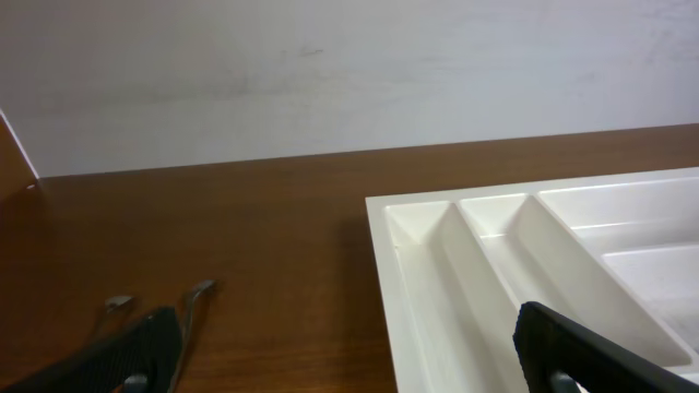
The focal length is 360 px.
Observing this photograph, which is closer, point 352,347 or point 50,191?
point 352,347

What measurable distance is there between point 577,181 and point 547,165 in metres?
0.150

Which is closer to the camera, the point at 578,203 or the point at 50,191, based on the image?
the point at 578,203

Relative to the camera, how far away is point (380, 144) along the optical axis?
61.9 cm

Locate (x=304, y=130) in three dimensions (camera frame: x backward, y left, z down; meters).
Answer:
(-0.603, 0.079, -0.114)

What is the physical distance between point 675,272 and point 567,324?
31.7cm

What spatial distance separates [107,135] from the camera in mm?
599

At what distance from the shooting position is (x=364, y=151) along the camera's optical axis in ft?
2.031

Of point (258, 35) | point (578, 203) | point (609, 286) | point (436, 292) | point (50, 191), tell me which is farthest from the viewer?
point (50, 191)

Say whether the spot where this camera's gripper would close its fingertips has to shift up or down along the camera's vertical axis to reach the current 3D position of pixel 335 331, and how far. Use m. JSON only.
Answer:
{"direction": "down", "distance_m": 0.078}

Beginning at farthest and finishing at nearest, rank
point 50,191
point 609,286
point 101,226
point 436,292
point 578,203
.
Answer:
point 50,191 → point 101,226 → point 578,203 → point 436,292 → point 609,286

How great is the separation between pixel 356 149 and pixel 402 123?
8.9 cm

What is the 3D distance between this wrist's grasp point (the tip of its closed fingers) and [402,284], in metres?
0.187

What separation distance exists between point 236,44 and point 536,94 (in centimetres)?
49.0

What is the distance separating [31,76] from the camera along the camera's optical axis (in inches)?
21.72

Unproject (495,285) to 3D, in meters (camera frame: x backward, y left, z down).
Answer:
(-0.279, -0.114, 0.070)

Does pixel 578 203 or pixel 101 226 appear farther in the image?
pixel 101 226

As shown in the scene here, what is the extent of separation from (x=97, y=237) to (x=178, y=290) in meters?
0.181

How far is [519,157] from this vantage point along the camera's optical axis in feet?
1.807

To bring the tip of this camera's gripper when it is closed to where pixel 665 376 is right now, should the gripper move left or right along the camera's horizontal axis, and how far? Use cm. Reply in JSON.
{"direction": "right", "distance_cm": 5.3}

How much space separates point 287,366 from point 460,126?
0.482 meters

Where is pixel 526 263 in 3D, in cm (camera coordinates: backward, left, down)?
(-35.0, -17.4, 6.6)

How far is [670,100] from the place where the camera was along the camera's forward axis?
1.965 ft

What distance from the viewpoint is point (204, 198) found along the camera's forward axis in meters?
0.516

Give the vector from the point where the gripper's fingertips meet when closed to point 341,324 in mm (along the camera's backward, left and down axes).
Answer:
(-206, 7, 75)

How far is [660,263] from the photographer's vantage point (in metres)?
0.293

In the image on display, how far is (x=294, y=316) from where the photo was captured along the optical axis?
314mm
